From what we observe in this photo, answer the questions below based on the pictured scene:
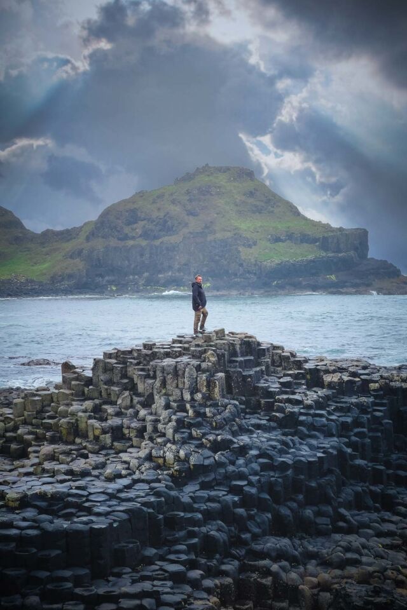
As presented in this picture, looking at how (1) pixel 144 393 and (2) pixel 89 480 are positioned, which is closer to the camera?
(2) pixel 89 480

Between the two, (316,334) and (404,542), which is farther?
(316,334)

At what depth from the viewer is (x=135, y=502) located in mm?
12234

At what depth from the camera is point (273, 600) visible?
1157 cm

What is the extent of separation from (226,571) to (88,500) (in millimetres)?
3477

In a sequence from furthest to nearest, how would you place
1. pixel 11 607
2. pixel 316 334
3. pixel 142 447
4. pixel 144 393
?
pixel 316 334
pixel 144 393
pixel 142 447
pixel 11 607

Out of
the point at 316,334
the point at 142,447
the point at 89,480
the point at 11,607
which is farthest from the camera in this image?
the point at 316,334

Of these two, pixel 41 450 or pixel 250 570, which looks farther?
pixel 41 450

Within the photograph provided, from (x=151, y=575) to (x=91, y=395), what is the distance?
35.1 ft

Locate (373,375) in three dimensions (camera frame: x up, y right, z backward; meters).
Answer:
(-3.08, 7.39, -23.05)

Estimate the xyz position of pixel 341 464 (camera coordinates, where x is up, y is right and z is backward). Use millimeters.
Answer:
(-5296, 4559, -17562)

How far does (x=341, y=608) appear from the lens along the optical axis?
1096cm

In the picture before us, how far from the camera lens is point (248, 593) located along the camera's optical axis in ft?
38.2

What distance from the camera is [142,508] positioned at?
11.9m

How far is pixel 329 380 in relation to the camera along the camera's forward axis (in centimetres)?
2214

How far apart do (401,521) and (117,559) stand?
8.82 metres

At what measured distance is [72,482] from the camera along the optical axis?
1306cm

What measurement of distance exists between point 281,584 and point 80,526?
4619mm

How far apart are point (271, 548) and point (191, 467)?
300 centimetres

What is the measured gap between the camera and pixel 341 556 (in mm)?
12891

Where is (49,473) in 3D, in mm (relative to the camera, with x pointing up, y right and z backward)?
(-4601, -4202, -14453)

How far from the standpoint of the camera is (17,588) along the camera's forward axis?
31.3ft

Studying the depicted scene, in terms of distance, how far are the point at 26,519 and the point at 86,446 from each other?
612 cm
